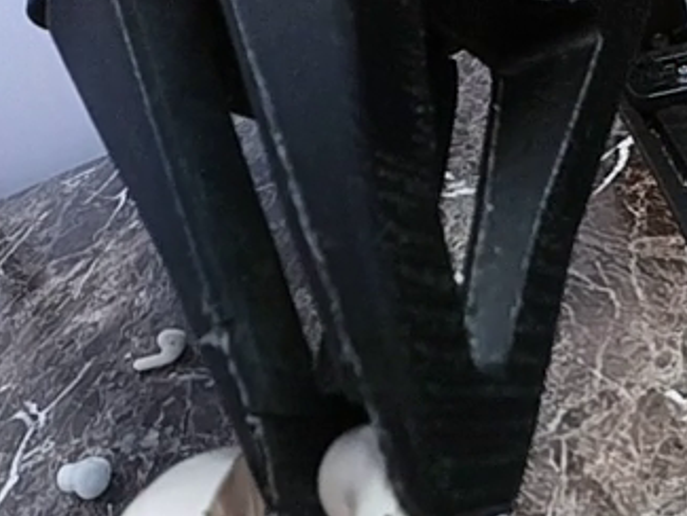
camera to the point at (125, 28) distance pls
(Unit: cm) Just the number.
8.0
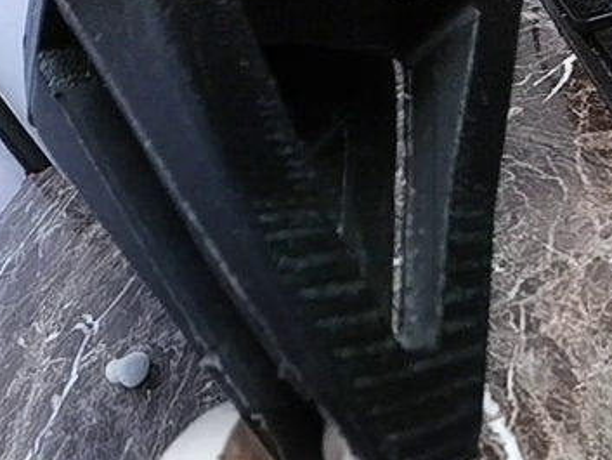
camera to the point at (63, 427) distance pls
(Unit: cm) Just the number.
30.3
